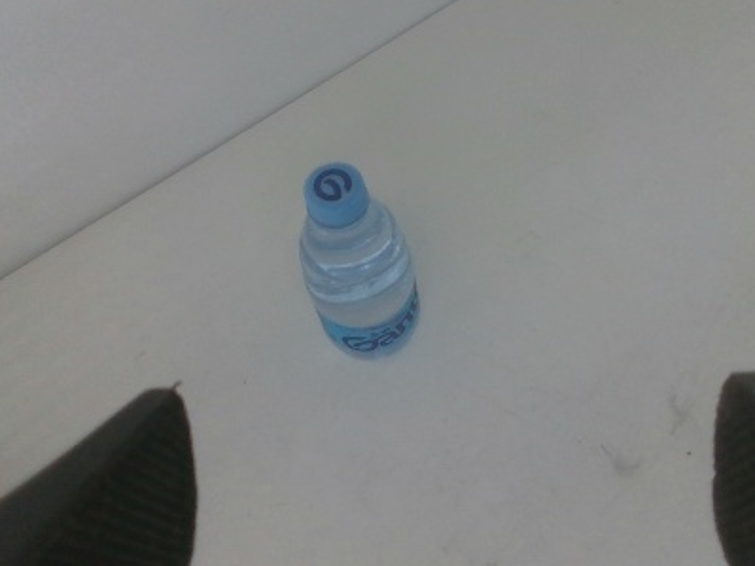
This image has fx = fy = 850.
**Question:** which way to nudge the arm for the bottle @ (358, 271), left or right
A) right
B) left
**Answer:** B)

